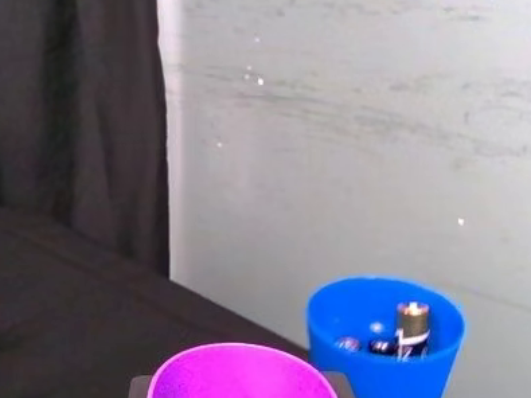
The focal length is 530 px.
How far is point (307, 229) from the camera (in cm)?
83.3
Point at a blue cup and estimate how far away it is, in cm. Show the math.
Pixel: (398, 393)
Edges: (308, 328), (448, 376)
Size in pixels = sqrt((448 - 308)**2 + (376 - 328)**2) = 148 px
Actual size ~ 5.5 cm
Depth = focal length * actual size / size in pixels = 530 * 5.5 / 148 = 19.7 cm
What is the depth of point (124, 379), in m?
0.461
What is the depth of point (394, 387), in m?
0.196
